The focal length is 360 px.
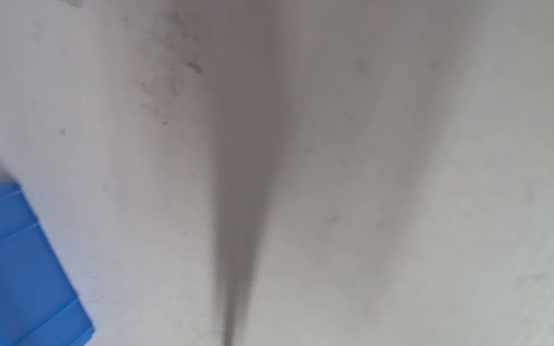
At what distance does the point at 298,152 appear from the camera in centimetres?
13.7

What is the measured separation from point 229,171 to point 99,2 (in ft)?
0.282

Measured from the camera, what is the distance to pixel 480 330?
0.426 ft

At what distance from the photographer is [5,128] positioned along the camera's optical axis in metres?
0.207

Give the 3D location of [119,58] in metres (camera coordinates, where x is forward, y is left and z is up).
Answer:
(0.156, 0.070, 0.046)

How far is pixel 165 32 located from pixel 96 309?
0.185 m

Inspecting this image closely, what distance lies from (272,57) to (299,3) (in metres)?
0.017

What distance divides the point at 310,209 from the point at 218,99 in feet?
0.179

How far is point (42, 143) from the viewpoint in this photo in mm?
197

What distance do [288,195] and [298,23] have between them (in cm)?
5.7

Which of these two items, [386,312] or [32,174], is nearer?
[386,312]

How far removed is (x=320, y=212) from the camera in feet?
0.462

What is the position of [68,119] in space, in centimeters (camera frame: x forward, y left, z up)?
(18.2, 11.0, 2.6)

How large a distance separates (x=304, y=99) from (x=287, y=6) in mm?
28

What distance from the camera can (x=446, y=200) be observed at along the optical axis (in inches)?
4.79

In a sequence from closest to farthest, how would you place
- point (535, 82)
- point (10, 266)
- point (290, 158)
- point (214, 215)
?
point (535, 82) → point (290, 158) → point (214, 215) → point (10, 266)

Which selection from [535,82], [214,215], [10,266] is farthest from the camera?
[10,266]

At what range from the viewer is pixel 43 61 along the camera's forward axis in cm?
17.6

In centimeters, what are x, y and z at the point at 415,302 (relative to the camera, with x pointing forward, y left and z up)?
(13.6, -5.1, -4.6)

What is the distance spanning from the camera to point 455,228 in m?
0.123

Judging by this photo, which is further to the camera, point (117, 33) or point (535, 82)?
point (117, 33)

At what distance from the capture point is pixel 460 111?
11.4 centimetres

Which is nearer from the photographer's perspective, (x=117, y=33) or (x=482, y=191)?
(x=482, y=191)
